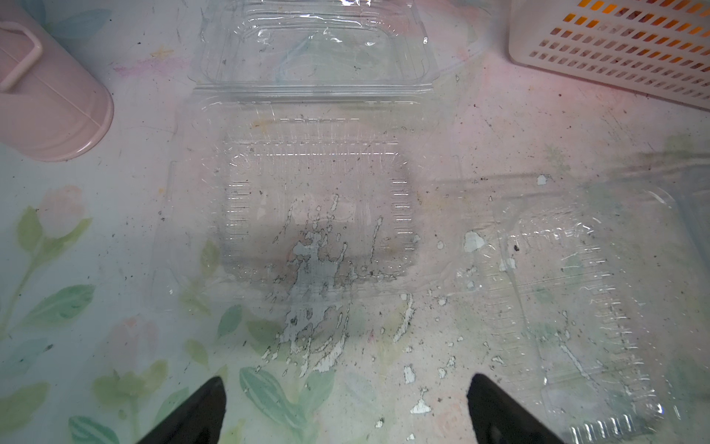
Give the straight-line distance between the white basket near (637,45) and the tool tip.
~37.4 centimeters

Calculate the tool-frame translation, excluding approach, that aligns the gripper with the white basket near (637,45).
27.1 centimeters to the right / 13.2 centimeters up

